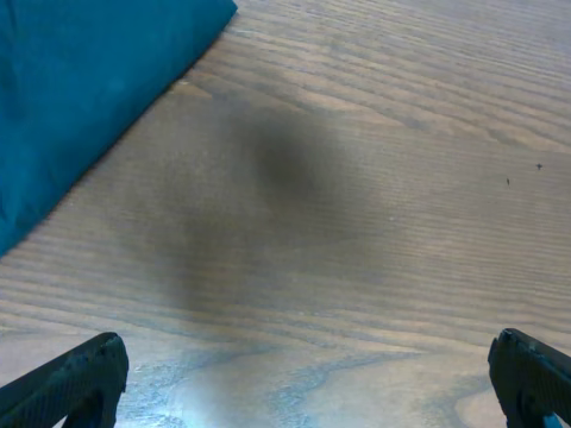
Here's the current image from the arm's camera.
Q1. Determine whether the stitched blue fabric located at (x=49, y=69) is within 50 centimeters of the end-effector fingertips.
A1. yes

